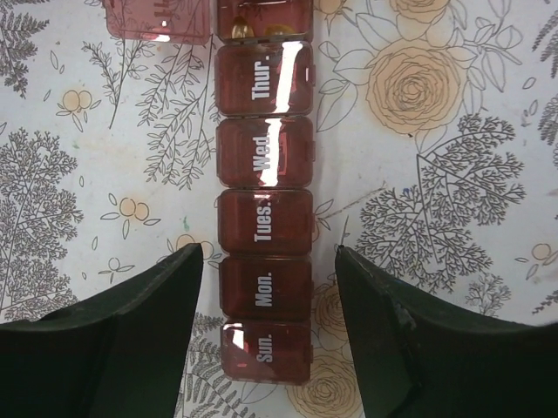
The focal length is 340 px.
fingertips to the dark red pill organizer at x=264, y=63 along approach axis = 1.9 inches.
